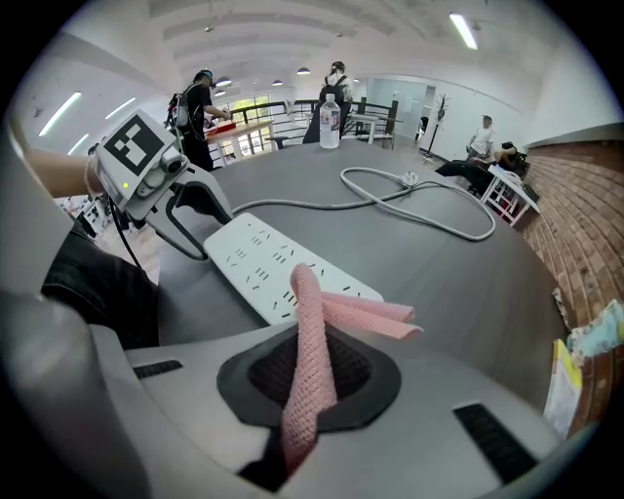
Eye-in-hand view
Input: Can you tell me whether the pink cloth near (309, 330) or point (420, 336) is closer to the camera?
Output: pink cloth near (309, 330)
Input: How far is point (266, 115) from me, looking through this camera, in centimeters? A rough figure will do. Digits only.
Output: 234
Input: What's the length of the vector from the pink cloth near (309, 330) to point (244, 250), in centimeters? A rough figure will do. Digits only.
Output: 12
